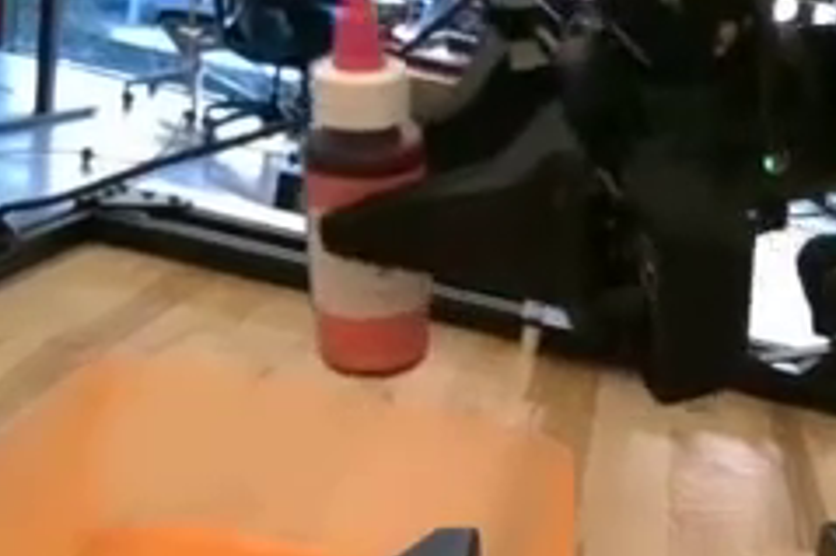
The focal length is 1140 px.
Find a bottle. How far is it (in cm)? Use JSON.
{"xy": [362, 145], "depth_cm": 31.8}
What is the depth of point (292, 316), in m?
0.715
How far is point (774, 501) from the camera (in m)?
0.607
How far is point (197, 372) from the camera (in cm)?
43.1
